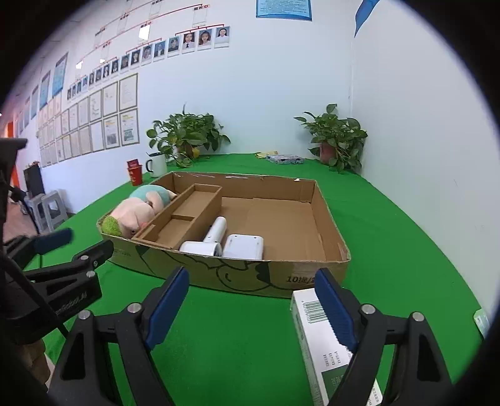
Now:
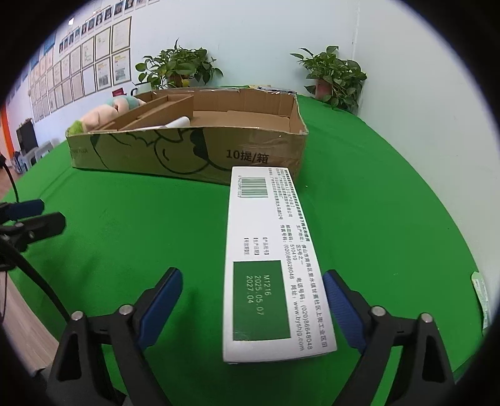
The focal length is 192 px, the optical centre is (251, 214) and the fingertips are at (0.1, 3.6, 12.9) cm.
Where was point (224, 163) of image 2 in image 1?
[283, 285]
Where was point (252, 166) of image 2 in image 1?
[309, 289]
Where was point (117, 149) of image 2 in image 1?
[169, 263]
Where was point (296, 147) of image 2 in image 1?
[342, 272]
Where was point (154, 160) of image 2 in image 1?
[214, 279]
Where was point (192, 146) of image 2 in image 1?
[256, 273]
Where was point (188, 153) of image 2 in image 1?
[251, 278]
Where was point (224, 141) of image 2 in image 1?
[285, 271]
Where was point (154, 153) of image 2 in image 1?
[216, 275]
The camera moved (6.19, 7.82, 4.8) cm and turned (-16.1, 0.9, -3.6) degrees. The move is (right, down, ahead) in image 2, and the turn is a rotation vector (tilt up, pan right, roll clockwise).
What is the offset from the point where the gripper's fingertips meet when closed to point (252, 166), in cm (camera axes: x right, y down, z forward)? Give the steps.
In image 1: (309, 289)
Lens distortion: too large to triangulate
Depth ≈ 18.5 cm
Right of the camera = (x − centre x) × depth ÷ focal length = (252 − 251) × 18.5 ÷ 192 = 0.1 cm
Down from the camera = (y − centre y) × depth ÷ focal length = (166 − 214) × 18.5 ÷ 192 = -4.6 cm
From the fingertips = (right, down, depth) − fingertips = (0.1, -4.6, 18.5) − (0.1, 3.6, 12.9) = (0.0, -8.2, 5.6) cm
If I closed now, would that point be between the fingertips? no
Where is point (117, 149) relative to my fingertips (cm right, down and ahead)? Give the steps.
In image 1: (169, 263)
Lens distortion: too large to triangulate
Depth ≈ 19.8 cm
Right of the camera ≈ -17.9 cm
Down from the camera ≈ -8.6 cm
From the fingertips = (right, down, depth) − fingertips = (-17.9, -8.6, 19.8) − (0.1, 3.6, 12.9) = (-18.0, -12.2, 6.9) cm
If I closed now, would that point be between the fingertips? no
